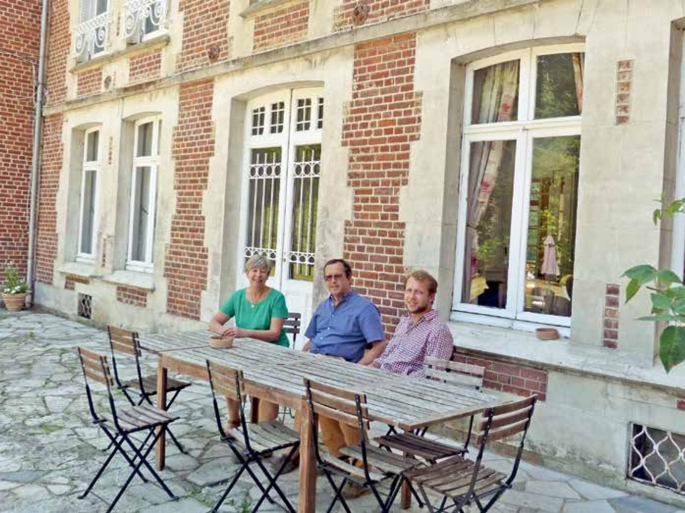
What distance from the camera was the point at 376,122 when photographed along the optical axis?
21.2 ft

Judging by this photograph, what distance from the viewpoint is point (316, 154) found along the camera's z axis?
24.9 ft

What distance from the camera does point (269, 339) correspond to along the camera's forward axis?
17.6 ft

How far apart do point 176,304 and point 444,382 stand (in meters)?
5.39

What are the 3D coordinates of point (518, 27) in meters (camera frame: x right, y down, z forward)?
(1.34, -1.76, 5.41)

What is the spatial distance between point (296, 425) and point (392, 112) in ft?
10.0

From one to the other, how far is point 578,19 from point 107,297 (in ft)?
25.5

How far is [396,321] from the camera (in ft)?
20.4

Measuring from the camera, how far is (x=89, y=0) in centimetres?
1183

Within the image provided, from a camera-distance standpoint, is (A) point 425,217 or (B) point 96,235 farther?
(B) point 96,235

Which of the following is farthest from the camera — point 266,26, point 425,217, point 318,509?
point 266,26

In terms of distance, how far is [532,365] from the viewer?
5112mm

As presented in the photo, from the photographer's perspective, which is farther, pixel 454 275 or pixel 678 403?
pixel 454 275

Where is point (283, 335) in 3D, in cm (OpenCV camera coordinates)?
(-47, 62, 559)

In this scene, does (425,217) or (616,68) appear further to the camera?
(425,217)

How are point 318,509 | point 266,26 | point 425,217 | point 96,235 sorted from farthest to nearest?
point 96,235, point 266,26, point 425,217, point 318,509

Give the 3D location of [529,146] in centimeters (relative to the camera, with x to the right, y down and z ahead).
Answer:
(149, -88, 560)

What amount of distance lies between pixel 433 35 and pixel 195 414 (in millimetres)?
3789

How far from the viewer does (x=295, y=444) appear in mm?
3830

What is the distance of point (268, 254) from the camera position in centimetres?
815

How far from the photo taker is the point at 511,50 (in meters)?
5.69

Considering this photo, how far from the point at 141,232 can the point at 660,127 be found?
7629mm

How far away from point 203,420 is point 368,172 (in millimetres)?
2631
